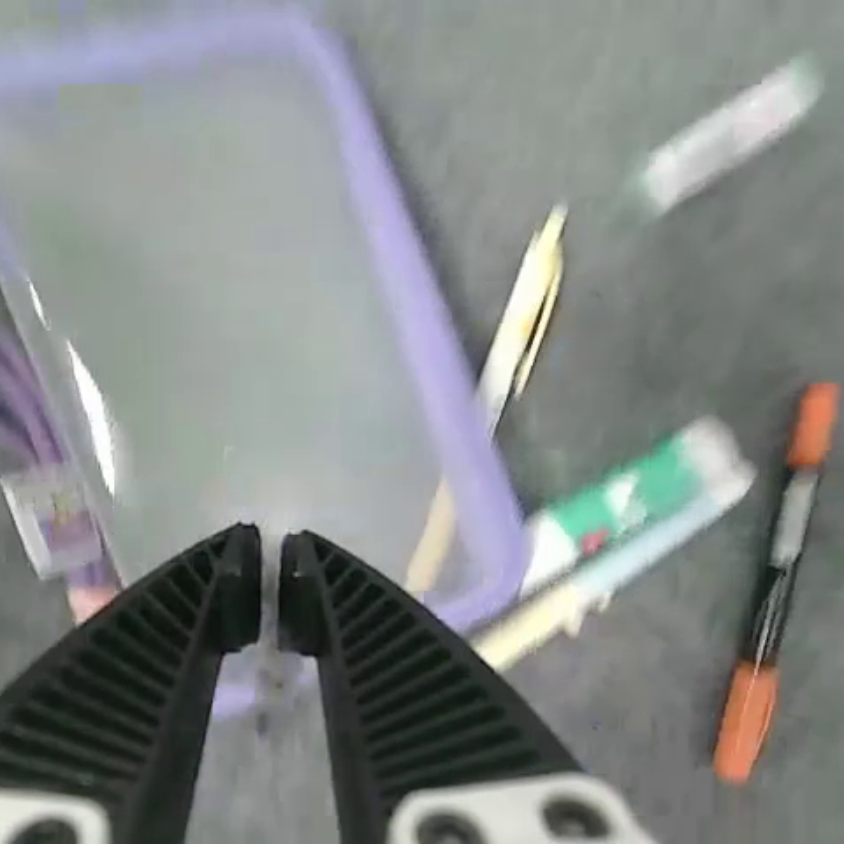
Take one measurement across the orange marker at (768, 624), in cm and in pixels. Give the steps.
Actual size ≈ 14.1 cm
Endpoints: (731, 783), (826, 383)
Size in pixels = √((826 − 731)² + (783 − 383)²) = 411 px
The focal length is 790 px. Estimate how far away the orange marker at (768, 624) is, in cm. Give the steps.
Depth = focal length × actual size / size in pixels = 790 × 14.1 / 411 = 27.1 cm
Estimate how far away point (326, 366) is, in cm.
26.7
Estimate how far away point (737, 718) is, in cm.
27.4
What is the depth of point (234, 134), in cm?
26.4
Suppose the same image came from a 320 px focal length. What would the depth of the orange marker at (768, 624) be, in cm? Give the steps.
Depth = focal length × actual size / size in pixels = 320 × 14.1 / 411 = 11.0 cm
